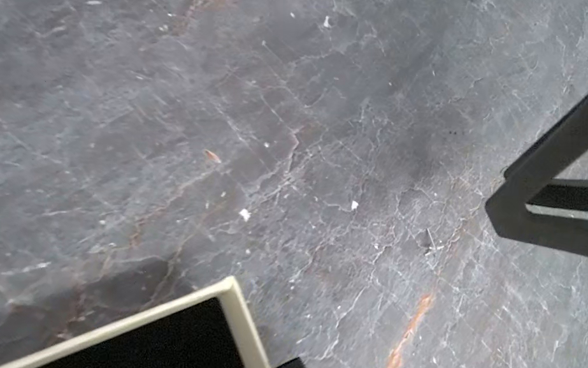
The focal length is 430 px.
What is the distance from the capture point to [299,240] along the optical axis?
181 mm

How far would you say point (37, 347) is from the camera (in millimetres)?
134

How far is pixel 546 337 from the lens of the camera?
0.222 m

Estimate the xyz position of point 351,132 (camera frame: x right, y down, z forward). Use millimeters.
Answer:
(30, -23, 215)

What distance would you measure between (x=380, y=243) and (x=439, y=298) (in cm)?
4.1

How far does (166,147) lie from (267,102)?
1.95 inches

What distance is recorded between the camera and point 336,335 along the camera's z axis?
17.1 centimetres

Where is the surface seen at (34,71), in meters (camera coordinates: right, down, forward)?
(-0.085, -0.034, 0.166)

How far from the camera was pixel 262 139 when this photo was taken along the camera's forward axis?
0.632ft

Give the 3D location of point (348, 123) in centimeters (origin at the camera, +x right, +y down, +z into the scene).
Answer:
(2.8, -2.7, 21.7)

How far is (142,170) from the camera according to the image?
0.167 meters

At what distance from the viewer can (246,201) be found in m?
0.179

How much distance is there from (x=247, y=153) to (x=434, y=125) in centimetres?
11.6

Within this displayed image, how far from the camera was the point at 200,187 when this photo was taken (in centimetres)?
17.3

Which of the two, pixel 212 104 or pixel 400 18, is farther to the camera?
pixel 400 18

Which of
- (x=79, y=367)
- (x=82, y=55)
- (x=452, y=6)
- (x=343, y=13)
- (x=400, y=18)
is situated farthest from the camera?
(x=452, y=6)

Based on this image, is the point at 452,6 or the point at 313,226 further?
the point at 452,6

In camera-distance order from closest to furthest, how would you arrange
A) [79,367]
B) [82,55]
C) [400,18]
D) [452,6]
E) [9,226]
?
[79,367] < [9,226] < [82,55] < [400,18] < [452,6]

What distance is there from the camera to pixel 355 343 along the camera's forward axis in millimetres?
173

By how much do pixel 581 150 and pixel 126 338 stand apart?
145 mm

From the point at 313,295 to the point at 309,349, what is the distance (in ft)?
0.067

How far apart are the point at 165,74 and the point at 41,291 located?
0.088m

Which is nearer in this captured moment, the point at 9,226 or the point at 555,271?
the point at 9,226
